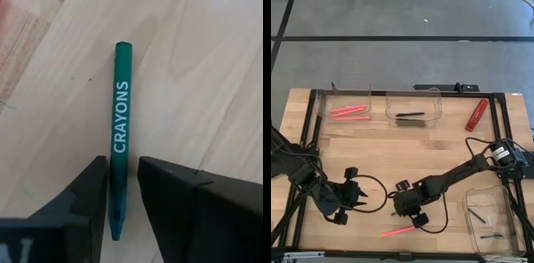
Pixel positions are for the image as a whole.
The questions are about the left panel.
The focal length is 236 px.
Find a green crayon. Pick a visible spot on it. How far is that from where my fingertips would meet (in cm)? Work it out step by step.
Where the fingertips would meet: pixel (123, 170), depth: about 10.9 cm
Green crayon: pixel (120, 135), depth: about 9.7 cm
Ahead = object depth - fingertip depth = 9.7 - 10.9 = -1.2 cm
Right of the fingertips: about -0.3 cm
Down from the fingertips: about -1.6 cm
Straight-line distance = sqrt(ahead^2 + right^2 + down^2) = sqrt((-1.2)^2 + (-0.3)^2 + (-1.6)^2) = 2.0 cm
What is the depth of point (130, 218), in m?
0.10
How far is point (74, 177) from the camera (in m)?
0.10
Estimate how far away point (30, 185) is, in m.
0.10
